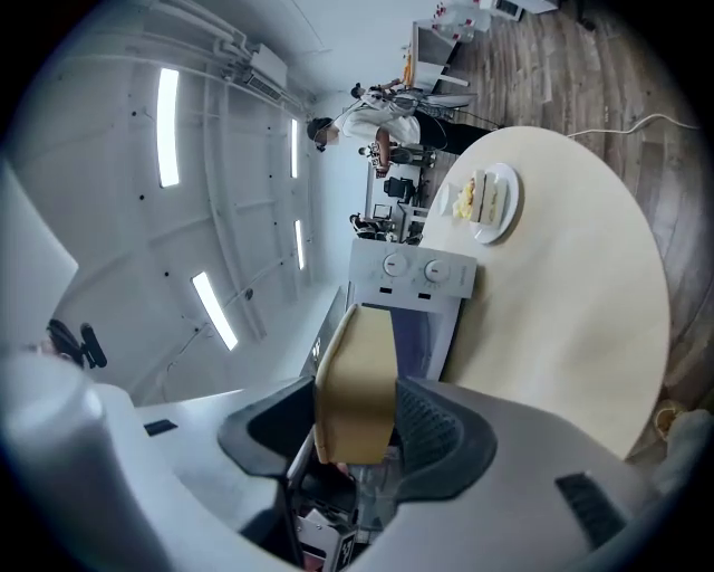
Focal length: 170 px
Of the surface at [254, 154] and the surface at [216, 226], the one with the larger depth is the surface at [254, 154].
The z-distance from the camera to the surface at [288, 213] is 3.79 m.
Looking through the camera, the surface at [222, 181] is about 1.82 m away.
